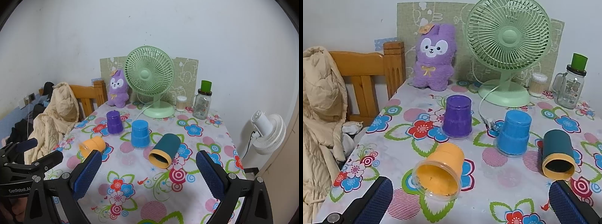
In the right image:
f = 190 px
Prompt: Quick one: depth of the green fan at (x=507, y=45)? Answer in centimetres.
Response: The depth is 41.6 cm.

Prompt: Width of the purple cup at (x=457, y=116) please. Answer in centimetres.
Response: Something like 6.0 cm.

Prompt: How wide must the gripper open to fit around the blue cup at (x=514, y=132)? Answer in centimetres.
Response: Around 6.0 cm across.

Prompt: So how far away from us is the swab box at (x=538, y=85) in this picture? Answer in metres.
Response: I'd estimate 0.615 m.

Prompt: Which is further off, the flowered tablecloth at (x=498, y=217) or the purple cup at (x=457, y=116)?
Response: The purple cup is more distant.

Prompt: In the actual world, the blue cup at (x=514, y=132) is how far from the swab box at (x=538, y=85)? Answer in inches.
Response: Roughly 13.3 in in a straight line.

